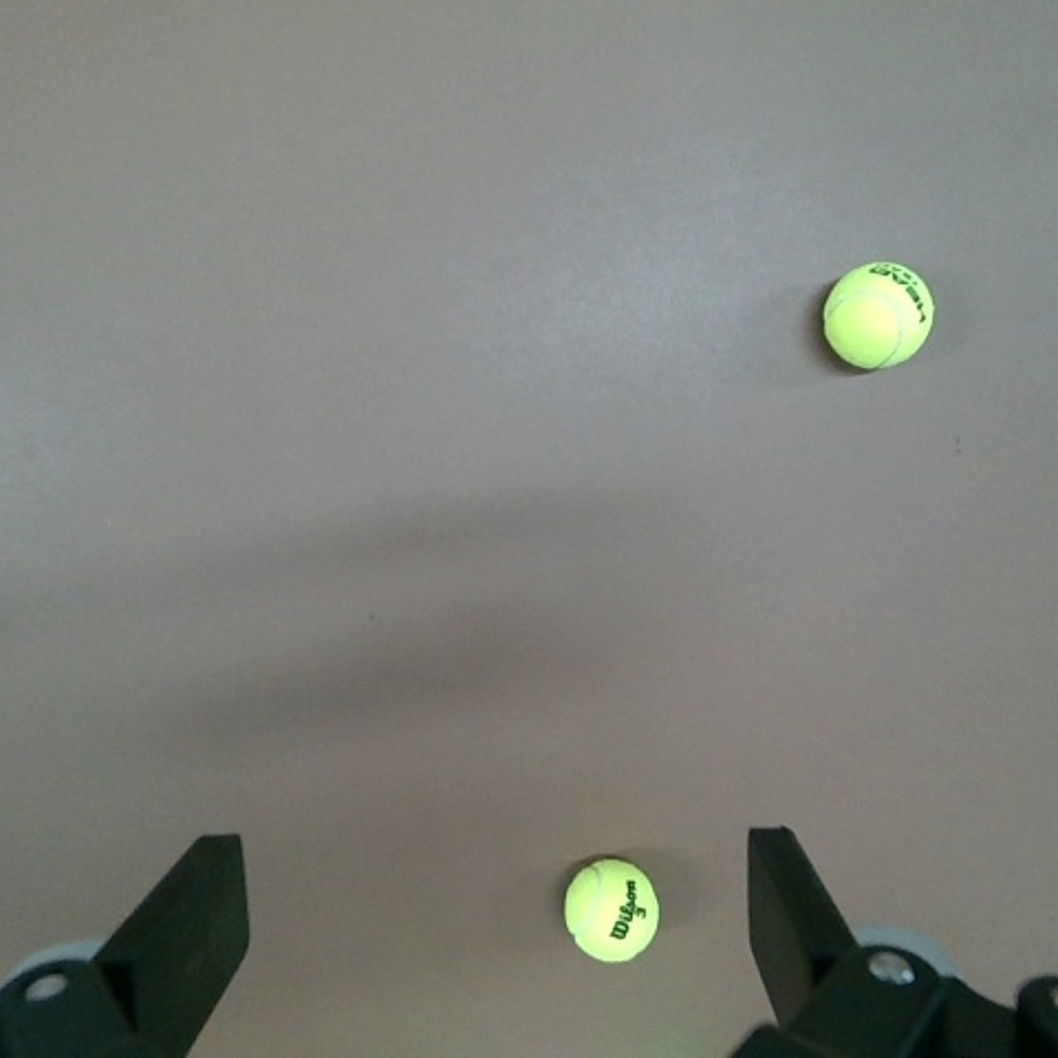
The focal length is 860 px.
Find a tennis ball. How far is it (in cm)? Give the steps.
Location: (880, 309)
Edge pixels: (853, 364), (901, 267)
Size in pixels = √((901 - 853)² + (364 - 267)²) = 108 px
True size ≈ 6.4 cm
Depth = focal length × true size / size in pixels = 860 × 6.4 / 108 = 51.0 cm
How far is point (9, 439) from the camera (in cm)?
60.0
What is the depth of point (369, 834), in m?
0.648
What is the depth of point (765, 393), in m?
0.591
